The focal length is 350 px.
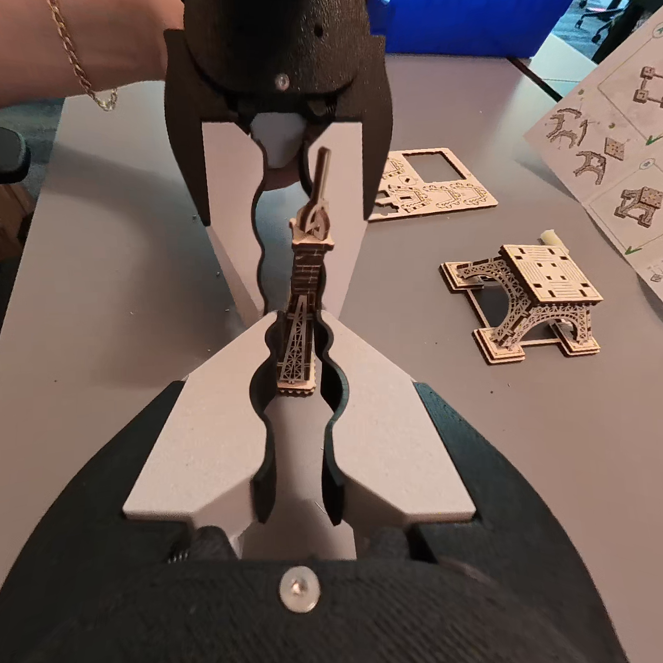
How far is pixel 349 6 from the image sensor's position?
0.470 ft

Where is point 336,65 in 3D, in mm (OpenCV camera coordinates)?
(1, -107, 147)

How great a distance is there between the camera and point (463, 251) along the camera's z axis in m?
0.29

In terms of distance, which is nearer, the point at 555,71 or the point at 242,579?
the point at 242,579

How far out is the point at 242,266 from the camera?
15.9 cm

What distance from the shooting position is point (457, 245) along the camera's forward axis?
0.29 meters

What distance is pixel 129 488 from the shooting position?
62 mm

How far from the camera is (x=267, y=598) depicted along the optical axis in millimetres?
47

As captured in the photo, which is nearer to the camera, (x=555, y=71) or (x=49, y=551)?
(x=49, y=551)

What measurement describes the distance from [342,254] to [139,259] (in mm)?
140

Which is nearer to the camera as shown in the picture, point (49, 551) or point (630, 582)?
point (49, 551)

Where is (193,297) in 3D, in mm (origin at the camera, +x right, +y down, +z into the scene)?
(-87, -21, 211)

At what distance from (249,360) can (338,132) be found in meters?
0.11

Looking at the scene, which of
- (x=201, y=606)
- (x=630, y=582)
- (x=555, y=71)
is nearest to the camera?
(x=201, y=606)

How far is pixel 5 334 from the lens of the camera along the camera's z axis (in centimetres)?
17.2

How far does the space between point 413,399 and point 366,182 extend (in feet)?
0.36

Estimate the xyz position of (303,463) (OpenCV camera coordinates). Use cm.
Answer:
(-1.5, 6.5, 16.9)

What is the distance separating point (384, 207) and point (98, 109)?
27.1 centimetres

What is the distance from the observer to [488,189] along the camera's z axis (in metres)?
0.35

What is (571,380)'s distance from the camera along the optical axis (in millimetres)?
236

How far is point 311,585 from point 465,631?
0.02m

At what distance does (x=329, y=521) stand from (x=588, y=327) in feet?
0.68

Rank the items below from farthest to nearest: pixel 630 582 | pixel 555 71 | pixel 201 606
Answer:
1. pixel 555 71
2. pixel 630 582
3. pixel 201 606
